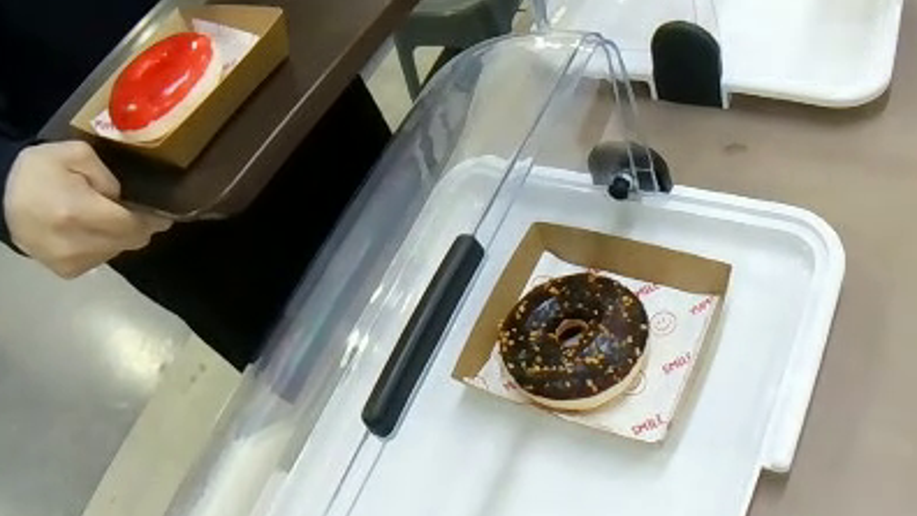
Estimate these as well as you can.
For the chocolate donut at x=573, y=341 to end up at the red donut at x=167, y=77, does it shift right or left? left
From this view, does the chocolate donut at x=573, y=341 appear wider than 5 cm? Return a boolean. true
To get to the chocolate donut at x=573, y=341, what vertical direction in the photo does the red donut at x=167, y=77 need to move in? down
